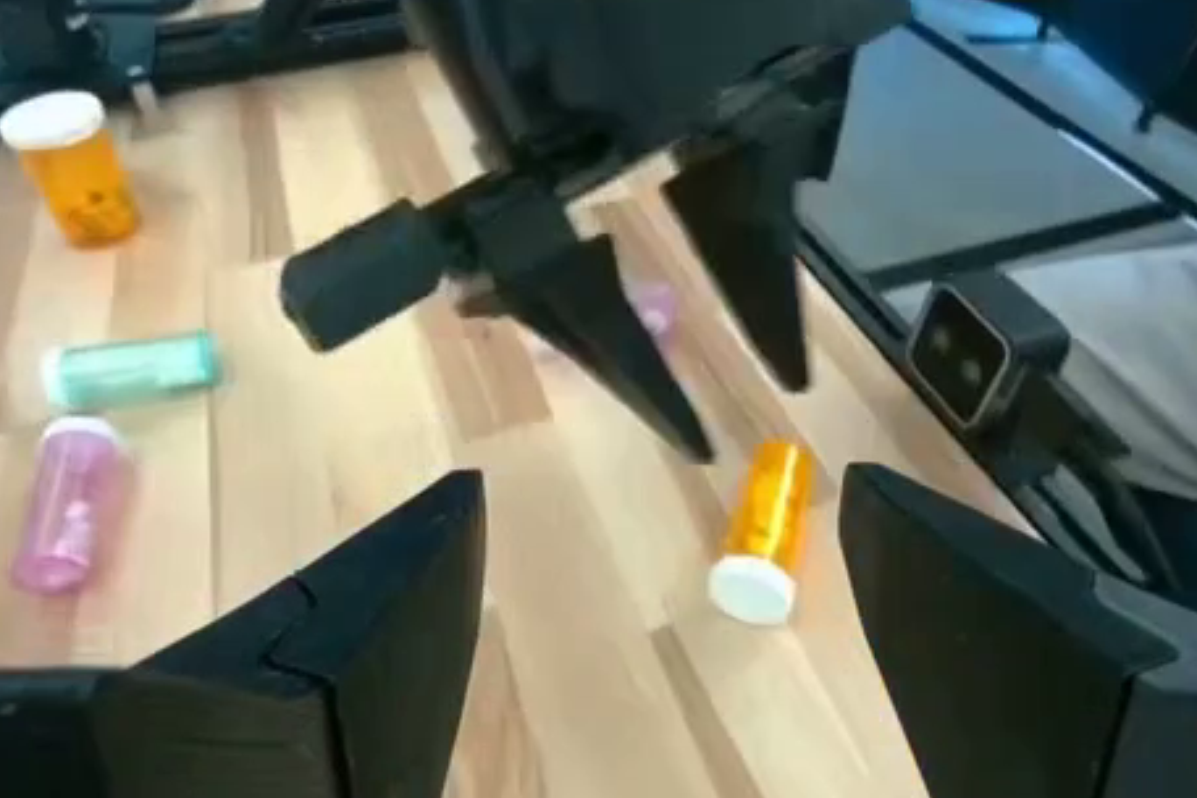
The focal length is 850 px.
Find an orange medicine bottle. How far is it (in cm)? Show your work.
Position in the image: (752, 586)
Edges: (731, 526), (801, 538)
Apparent size = √((801 - 731)² + (538 - 526)²) = 71 px
Actual size ≈ 2.3 cm
Depth = focal length · actual size / apparent size = 850 · 2.3 / 71 = 27.5 cm
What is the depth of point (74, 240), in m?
0.435
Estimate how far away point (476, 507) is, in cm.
9.6
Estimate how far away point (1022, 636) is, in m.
0.069
